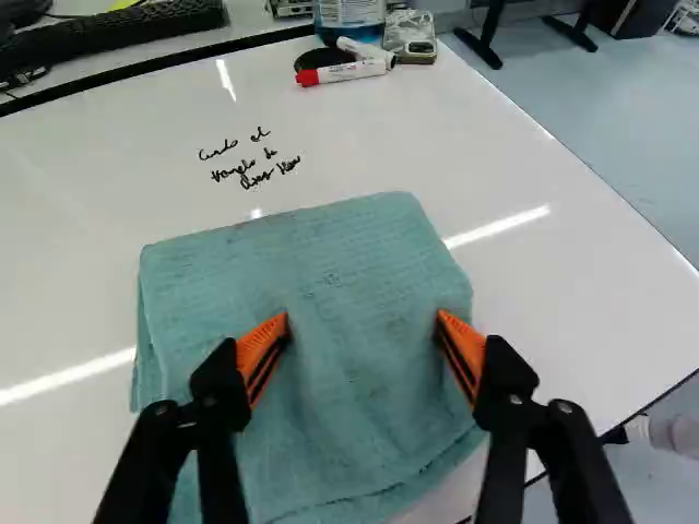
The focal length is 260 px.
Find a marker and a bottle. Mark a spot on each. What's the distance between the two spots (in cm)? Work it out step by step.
Marker: pixel (367, 68), depth ≈ 34.5 cm
Bottle: pixel (355, 19), depth ≈ 36.8 cm
Gap across the image ≈ 9.2 cm
Depth gap = 36.8 - 34.5 = 2.3 cm
Distance = √(gap across the image² + depth gap²) = √(9.2² + 2.3²) = 9.5 cm
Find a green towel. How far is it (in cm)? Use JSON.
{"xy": [363, 420], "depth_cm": 16.3}
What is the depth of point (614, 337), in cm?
19.2
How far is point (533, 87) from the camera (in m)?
1.69
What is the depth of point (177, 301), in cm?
19.3
